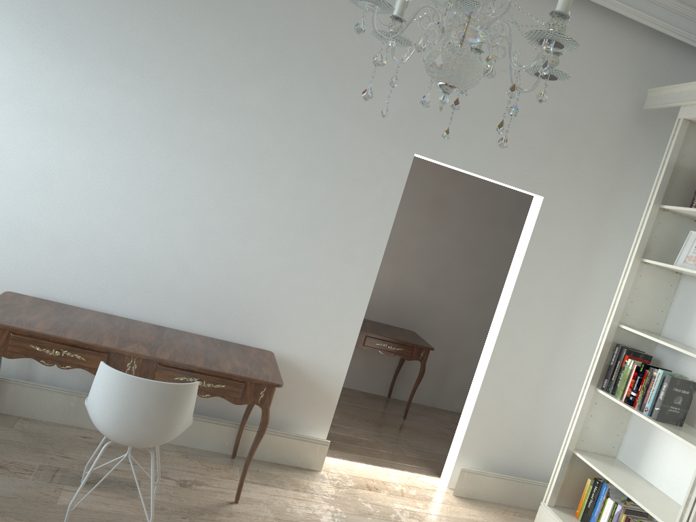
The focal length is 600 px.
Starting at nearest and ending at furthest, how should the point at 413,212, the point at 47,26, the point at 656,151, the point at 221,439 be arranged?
the point at 47,26 → the point at 221,439 → the point at 656,151 → the point at 413,212

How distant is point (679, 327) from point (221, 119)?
292 centimetres

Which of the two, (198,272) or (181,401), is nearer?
(181,401)

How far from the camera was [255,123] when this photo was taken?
11.0ft

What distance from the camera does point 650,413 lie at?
10.7 ft

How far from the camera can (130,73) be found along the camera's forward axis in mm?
3173

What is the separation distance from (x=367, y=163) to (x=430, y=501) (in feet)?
6.89

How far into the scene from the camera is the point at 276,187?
11.3ft

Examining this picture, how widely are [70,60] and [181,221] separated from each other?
989mm

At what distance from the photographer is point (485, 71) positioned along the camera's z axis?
70.1 inches

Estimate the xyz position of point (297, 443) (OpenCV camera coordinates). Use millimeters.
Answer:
(-304, 1094, 3615)

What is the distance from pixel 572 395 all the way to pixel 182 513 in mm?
2643

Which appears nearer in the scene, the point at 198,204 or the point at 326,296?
the point at 198,204

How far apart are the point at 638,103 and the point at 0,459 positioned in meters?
4.11

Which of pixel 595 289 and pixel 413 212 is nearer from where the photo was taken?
pixel 595 289

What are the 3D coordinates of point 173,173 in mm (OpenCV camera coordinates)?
(-955, -478, 3301)

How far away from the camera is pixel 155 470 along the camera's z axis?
3126 mm

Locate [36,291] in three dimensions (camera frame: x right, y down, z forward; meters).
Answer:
(-1.68, 0.17, 3.24)

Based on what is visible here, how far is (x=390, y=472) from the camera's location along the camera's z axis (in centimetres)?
396

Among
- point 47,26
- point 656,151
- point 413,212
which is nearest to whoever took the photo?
point 47,26

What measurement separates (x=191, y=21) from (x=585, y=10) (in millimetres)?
2339

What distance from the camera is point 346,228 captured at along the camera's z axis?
11.7 ft

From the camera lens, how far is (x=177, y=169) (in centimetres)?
330
